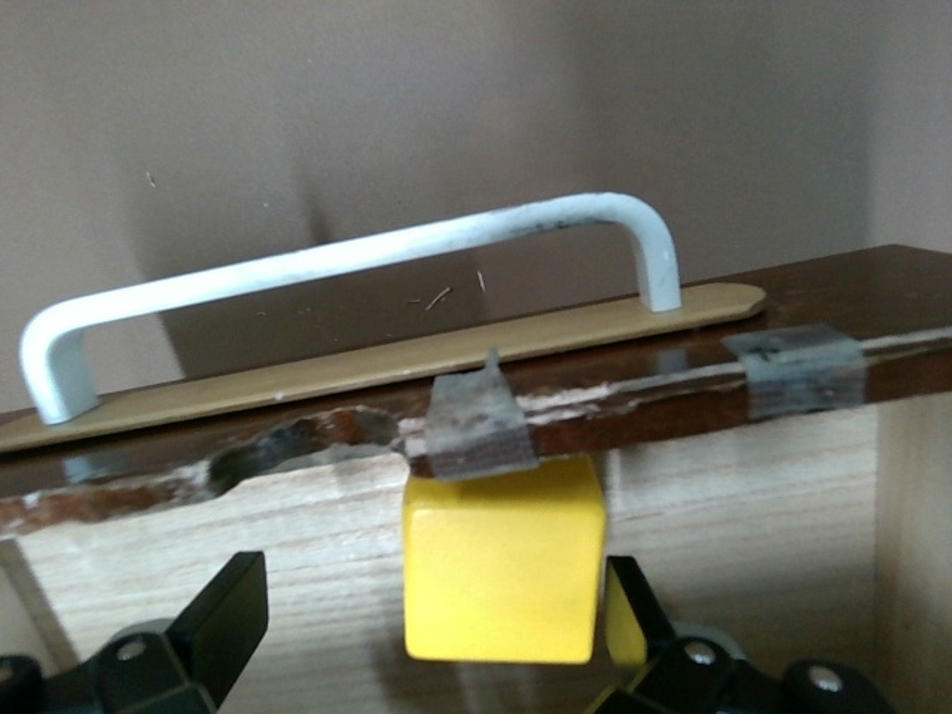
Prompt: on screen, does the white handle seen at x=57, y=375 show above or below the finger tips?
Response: The white handle seen at x=57, y=375 appears above the finger tips in the image.

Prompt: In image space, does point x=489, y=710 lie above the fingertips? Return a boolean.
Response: False.

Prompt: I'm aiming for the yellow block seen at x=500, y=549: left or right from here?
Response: Right, judging by the image.

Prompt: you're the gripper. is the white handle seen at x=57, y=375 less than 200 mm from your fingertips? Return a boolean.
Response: true

